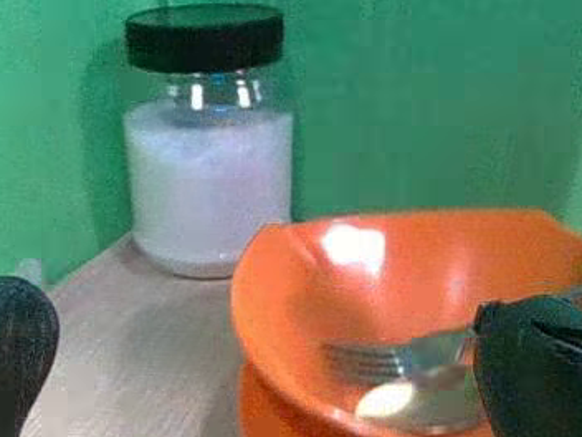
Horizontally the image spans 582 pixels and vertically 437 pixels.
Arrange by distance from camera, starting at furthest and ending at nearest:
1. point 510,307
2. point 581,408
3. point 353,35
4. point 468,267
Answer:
point 353,35
point 468,267
point 510,307
point 581,408

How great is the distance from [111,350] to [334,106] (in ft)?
0.713

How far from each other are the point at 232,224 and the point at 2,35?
0.168 meters

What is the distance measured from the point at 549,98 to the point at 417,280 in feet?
0.476

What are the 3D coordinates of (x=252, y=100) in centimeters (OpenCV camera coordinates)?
(-2.3, -6.8, 39.5)

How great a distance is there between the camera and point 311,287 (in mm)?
337

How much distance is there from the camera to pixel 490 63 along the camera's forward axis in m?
0.420

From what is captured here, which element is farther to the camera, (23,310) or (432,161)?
(432,161)

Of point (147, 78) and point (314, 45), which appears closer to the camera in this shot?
point (147, 78)

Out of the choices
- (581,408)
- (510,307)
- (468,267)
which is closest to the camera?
(581,408)

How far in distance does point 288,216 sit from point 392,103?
0.098 meters

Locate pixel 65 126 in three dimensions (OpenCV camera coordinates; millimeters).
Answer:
(-134, -55, 392)

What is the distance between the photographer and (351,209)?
0.482m

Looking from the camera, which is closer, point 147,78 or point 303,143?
point 147,78

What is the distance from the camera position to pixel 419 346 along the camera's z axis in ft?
1.049

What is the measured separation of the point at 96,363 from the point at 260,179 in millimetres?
149

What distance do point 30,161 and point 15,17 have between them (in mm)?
77

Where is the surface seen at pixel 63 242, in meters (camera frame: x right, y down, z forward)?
(-0.141, 0.015, 0.405)

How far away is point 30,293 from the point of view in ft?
0.287

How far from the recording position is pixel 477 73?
42.4cm

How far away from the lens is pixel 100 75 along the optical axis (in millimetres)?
416

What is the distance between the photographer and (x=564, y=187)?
1.428 ft

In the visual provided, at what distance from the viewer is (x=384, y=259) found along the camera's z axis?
36.2cm
